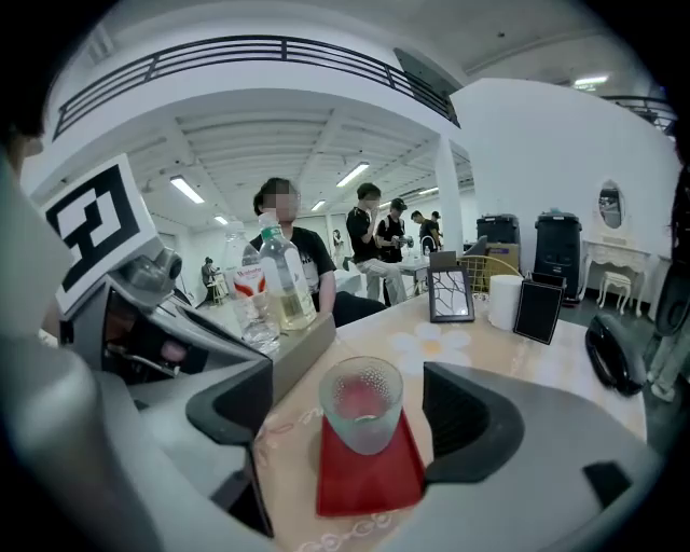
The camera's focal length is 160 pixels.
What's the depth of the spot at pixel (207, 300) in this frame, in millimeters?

I'd say 3350 millimeters.

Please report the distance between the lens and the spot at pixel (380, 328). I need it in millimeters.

Depth: 391 millimeters.

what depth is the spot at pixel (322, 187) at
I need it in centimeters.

I'd say 320.3 centimeters.

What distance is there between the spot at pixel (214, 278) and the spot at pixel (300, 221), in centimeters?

approx 260.5 centimeters

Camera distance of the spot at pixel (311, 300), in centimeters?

It's about 34.1 centimeters away.

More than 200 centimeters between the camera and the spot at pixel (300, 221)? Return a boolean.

true

